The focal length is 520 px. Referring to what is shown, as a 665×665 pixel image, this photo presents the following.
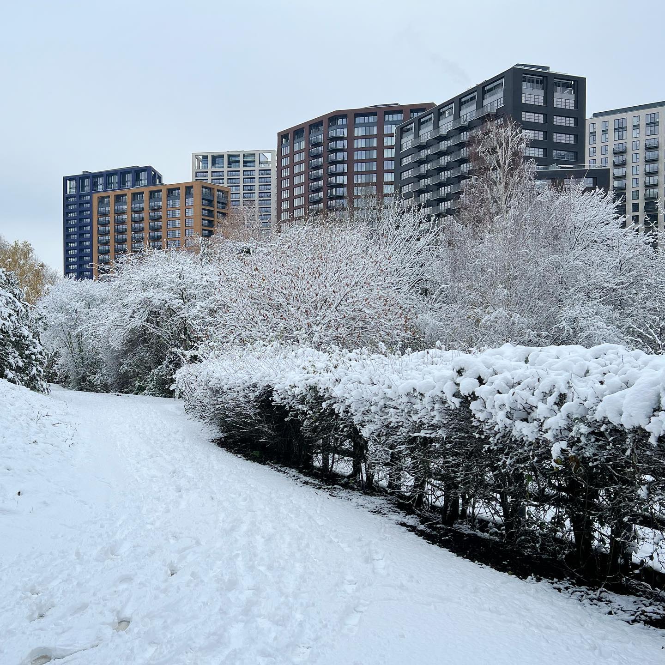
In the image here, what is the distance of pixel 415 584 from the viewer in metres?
4.09

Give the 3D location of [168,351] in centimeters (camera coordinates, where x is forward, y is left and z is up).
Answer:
(2178, 684, -78)

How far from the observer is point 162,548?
15.0ft

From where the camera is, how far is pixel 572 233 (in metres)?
20.5

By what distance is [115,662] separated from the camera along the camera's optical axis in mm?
2875

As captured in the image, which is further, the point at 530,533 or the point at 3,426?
the point at 3,426

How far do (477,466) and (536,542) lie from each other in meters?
0.81

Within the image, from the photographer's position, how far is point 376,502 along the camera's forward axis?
6582mm

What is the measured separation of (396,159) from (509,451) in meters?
80.3

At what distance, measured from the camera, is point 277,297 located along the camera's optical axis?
1401 cm

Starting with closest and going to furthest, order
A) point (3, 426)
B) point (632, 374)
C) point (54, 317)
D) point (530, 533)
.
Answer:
point (632, 374)
point (530, 533)
point (3, 426)
point (54, 317)

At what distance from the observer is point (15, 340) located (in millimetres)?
15742

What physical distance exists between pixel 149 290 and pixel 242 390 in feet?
47.7

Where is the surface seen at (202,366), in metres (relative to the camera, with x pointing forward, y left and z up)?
(11.73, 2.93, -0.77)

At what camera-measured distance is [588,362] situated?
3.90m

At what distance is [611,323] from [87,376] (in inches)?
958

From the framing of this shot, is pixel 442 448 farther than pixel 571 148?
No

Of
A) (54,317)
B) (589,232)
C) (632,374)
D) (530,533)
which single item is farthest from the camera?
(54,317)

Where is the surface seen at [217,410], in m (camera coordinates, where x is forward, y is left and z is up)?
(10.16, 2.24, -1.51)

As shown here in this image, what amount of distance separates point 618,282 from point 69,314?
2576 centimetres

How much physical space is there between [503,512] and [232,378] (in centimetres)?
578

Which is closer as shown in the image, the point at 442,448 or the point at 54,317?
the point at 442,448

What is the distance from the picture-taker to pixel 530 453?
3.95m
